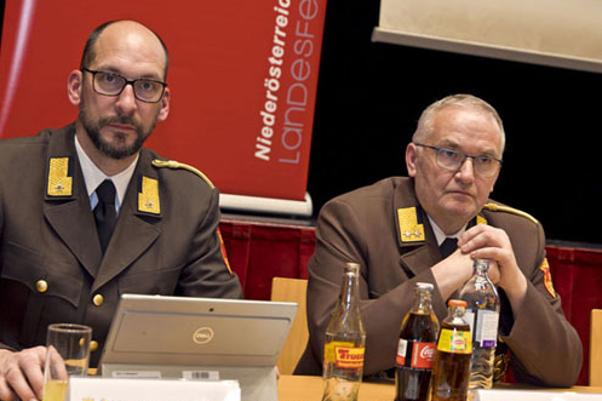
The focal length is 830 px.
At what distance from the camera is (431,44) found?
147 inches

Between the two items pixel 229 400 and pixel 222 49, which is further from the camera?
pixel 222 49

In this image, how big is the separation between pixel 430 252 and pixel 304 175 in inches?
53.0

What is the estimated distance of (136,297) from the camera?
1.26 m

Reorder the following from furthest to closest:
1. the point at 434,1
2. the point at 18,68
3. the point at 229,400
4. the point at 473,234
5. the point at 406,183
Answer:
the point at 434,1 → the point at 18,68 → the point at 406,183 → the point at 473,234 → the point at 229,400

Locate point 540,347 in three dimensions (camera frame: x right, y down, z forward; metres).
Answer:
(0.55, 0.34, 1.92)

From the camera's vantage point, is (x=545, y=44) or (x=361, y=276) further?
(x=545, y=44)

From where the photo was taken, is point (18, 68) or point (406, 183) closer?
point (406, 183)

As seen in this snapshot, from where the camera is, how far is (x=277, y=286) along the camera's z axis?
92.6 inches

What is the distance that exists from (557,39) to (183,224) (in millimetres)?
2427

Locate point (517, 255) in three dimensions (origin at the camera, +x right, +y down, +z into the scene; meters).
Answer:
(0.59, 0.15, 2.28)

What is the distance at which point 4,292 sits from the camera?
1950 mm

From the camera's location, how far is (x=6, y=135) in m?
3.06

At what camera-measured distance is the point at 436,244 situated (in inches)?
87.4

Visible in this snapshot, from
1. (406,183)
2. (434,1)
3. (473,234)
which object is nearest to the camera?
(473,234)

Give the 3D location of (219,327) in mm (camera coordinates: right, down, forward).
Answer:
(-133, 208, 1351)

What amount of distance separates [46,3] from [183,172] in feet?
4.06

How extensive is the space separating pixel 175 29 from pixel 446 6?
128cm

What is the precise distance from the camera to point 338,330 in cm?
148

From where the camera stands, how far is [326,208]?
227 cm

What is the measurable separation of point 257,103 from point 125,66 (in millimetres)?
1336

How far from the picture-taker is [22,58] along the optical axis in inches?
122

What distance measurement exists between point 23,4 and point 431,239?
1.84m
